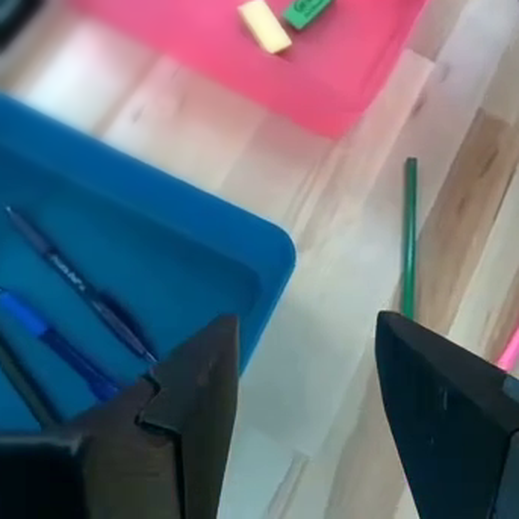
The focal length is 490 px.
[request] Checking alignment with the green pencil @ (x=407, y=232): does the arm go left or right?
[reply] right
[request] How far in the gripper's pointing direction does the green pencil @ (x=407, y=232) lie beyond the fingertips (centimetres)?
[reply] 22.4
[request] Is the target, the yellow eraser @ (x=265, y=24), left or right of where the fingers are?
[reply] left
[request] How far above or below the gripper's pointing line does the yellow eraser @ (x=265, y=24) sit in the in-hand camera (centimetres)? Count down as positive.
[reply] -9.0
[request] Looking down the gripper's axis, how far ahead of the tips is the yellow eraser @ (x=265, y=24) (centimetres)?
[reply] 30.3
